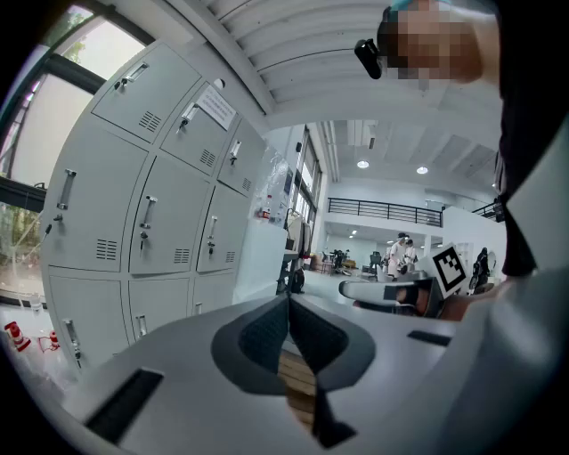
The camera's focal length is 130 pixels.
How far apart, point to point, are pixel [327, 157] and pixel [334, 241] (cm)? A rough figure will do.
374 centimeters
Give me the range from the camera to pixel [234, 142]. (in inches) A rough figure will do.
26 inches
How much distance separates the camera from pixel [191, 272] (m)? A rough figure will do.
0.53 meters
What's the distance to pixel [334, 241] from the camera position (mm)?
5933 millimeters
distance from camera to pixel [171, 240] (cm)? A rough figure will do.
44 centimeters
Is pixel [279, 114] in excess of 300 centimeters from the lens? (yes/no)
no
